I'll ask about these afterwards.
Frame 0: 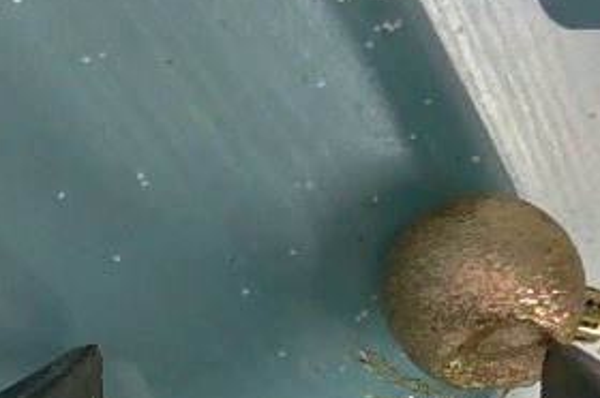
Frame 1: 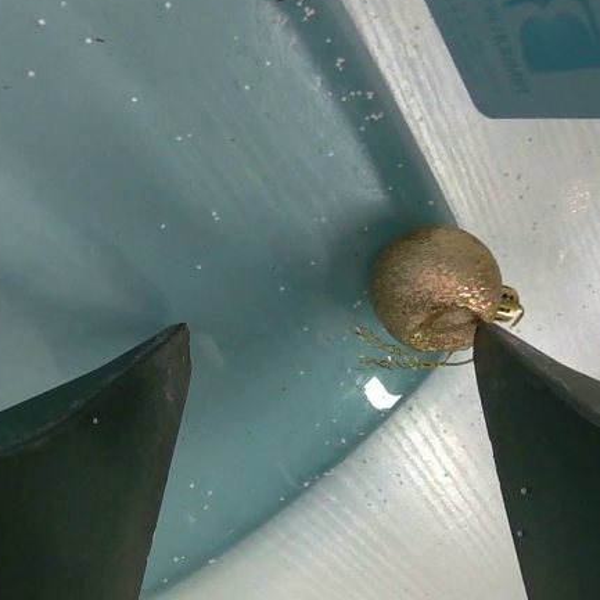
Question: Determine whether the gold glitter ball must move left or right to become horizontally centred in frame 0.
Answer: left

